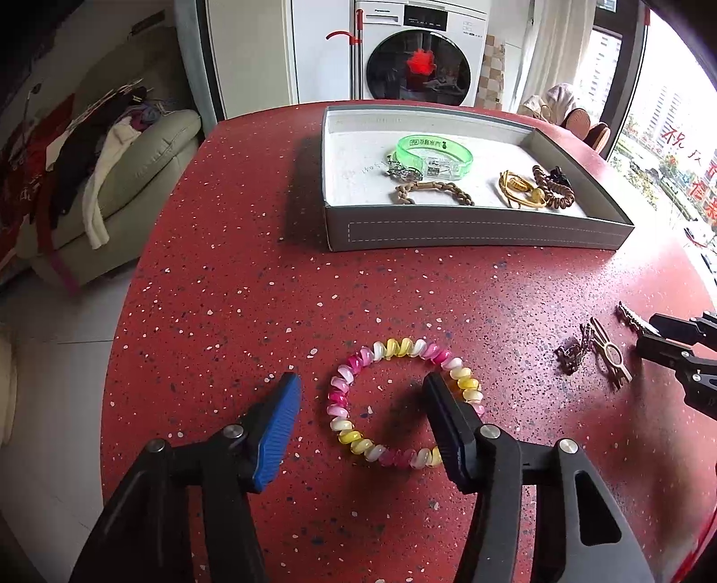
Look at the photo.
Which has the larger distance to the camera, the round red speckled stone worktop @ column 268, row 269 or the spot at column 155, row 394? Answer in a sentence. That's the round red speckled stone worktop @ column 268, row 269.
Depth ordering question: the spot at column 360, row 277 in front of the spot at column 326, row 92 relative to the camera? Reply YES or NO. YES
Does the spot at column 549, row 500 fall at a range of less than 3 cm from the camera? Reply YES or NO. NO
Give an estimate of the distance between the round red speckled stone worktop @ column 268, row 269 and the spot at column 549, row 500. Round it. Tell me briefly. Looks like 18 cm.
